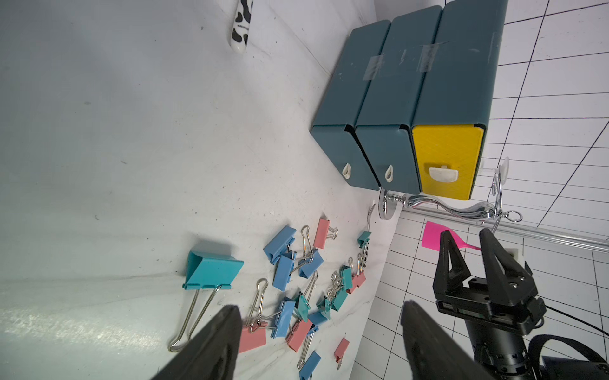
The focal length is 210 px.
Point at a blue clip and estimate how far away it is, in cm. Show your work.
Location: (282, 240)
Edge pixels: (268, 257), (294, 229)
Span in pixels = sqrt((294 - 268)^2 + (257 - 229)^2) = 38 px
Physical span ≈ 5.3 cm
Depth = focal length * physical span / span in pixels = 210 * 5.3 / 38 = 29.3 cm
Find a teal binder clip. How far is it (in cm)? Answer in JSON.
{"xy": [212, 271], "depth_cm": 21.6}
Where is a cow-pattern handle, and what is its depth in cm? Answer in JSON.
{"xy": [239, 33], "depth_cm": 21.0}
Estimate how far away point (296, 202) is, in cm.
34.3
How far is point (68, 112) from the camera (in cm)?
13.7
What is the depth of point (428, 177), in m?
0.314
